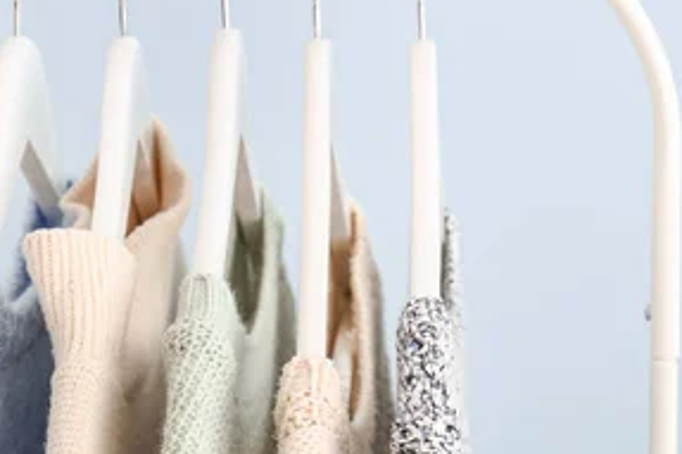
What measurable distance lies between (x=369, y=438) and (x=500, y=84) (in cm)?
54

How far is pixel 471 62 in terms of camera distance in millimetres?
1178

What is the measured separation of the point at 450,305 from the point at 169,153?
181 millimetres

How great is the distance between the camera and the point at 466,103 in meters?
1.18

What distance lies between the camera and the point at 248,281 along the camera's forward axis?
0.82 meters

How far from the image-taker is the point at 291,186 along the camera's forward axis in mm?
1192

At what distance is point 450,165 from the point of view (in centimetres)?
118

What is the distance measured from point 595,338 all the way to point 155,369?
0.57m

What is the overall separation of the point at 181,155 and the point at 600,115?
0.32 meters

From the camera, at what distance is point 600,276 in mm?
1184

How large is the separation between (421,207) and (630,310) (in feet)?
1.87

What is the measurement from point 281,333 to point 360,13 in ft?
1.43

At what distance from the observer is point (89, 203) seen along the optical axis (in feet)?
2.57

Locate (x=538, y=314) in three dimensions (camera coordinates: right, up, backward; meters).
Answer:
(0.16, -0.07, -1.19)

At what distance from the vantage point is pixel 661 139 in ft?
2.20

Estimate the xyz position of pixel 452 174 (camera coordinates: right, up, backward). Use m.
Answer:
(0.09, 0.04, -1.19)

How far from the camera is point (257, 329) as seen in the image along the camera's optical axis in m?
0.71

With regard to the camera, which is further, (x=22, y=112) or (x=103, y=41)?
(x=103, y=41)

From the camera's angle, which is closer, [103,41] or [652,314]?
[652,314]

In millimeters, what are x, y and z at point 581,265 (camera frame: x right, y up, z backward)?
(188, -30, -1185)

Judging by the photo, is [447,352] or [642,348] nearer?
[447,352]
